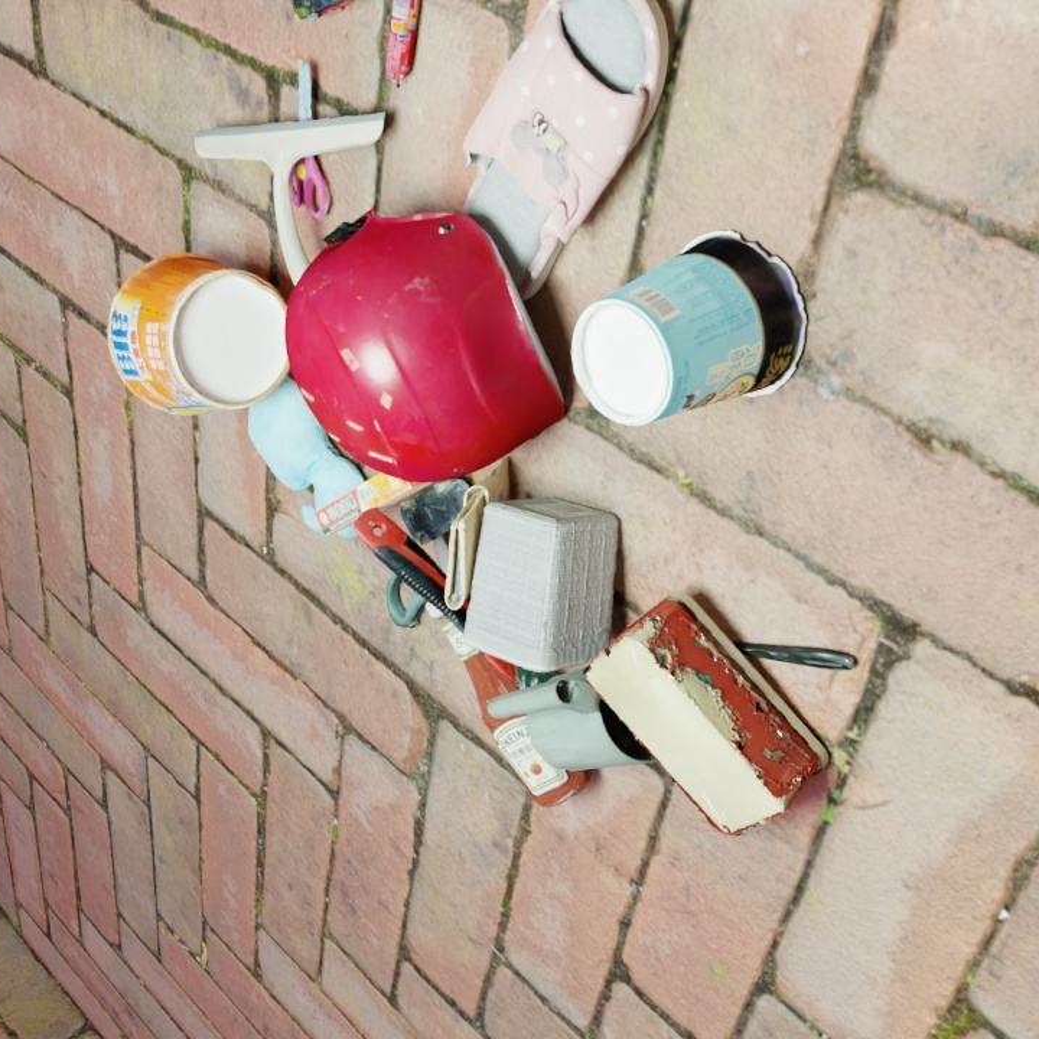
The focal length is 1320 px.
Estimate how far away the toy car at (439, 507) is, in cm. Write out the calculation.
Edges: (404, 523), (469, 485)
True span across the view: about 6.6 cm
Apparent span = sqrt((469 - 404)^2 + (523 - 485)^2) = 75 px
Depth = focal length * true span / apparent span = 1320 * 6.6 / 75 = 116.2 cm
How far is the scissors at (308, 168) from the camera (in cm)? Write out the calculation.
Edges: (298, 61), (322, 218)
True span across the view: about 13.2 cm
Apparent span = sqrt((322 - 298)^2 + (218 - 61)^2) = 159 px
Depth = focal length * true span / apparent span = 1320 * 13.2 / 159 = 109.6 cm
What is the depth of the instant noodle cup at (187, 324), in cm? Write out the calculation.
Edges: (107, 333), (285, 333)
True span across the view: about 15.9 cm
Apparent span = 285 - 107 = 178 px
Depth = focal length * true span / apparent span = 1320 * 15.9 / 178 = 117.9 cm
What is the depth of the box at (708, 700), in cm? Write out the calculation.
Edges: (626, 627), (787, 807)
True span across the view: about 17.5 cm
Apparent span = sqrt((787 - 626)^2 + (807 - 627)^2) = 241 px
Depth = focal length * true span / apparent span = 1320 * 17.5 / 241 = 95.9 cm
